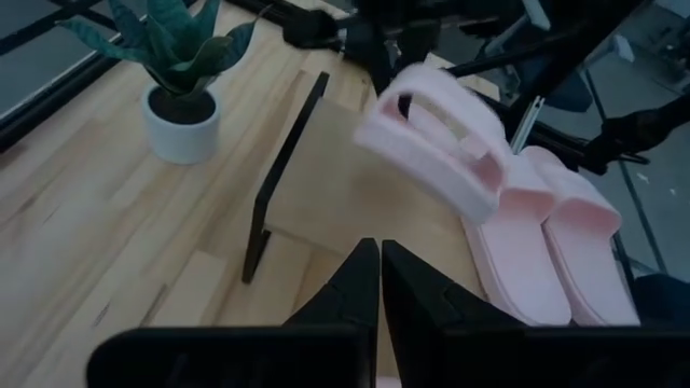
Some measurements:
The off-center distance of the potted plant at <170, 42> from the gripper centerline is 20 cm to the left.
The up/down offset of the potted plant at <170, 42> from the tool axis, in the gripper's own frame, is 9 cm up.
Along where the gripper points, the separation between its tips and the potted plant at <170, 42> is 31 cm.
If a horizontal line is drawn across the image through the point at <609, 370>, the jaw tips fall above it.
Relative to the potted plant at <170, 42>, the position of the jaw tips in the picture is lower.
